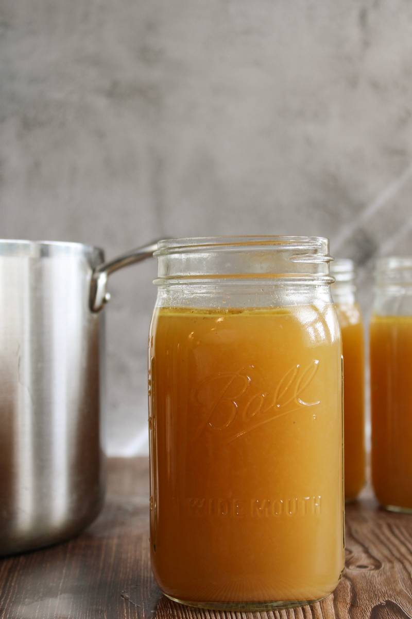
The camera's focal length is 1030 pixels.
The pot handle at <112, 267> and the threaded jar neck at <243, 259> sit about 12.4 centimeters from each other.
The width across the glass mason jar at <244, 422> works out to 8.9 centimeters.
In this image, the depth of the glass mason jar at <244, 422> is roughly 47.0 centimeters.
